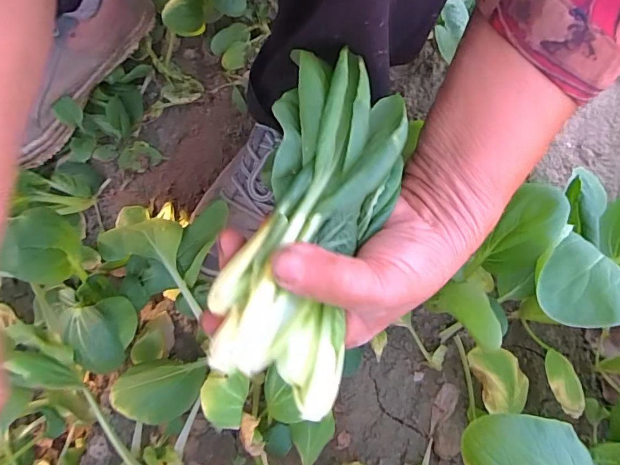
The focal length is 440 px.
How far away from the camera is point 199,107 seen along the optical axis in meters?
0.455

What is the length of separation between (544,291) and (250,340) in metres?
0.179

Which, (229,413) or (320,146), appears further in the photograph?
(229,413)

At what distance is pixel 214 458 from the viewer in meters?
0.362

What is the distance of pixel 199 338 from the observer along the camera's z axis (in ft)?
1.251

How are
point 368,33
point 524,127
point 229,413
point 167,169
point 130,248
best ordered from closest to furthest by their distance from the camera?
point 368,33 → point 524,127 → point 229,413 → point 130,248 → point 167,169

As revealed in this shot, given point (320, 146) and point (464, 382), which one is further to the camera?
point (464, 382)

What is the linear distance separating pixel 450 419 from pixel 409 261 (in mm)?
201

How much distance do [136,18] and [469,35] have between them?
0.370m

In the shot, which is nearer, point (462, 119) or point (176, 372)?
point (462, 119)

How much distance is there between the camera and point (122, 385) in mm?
325

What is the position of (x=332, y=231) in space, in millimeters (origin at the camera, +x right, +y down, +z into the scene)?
(11, 0, 213)

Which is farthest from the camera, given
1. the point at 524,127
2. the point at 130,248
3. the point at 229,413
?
the point at 130,248

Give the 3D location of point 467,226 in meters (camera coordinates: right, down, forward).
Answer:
(0.082, -0.003, 0.230)

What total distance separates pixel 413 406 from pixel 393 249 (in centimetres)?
20.7

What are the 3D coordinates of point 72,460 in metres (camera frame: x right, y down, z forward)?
(-0.199, 0.191, 0.373)

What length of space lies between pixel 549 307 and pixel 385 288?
0.121 m

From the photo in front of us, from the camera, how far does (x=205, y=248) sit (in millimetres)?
335

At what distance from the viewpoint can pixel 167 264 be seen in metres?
0.325

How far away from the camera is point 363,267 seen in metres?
0.198

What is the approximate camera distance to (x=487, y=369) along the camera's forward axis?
1.048 feet

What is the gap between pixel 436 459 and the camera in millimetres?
347

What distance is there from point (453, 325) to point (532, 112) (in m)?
0.207
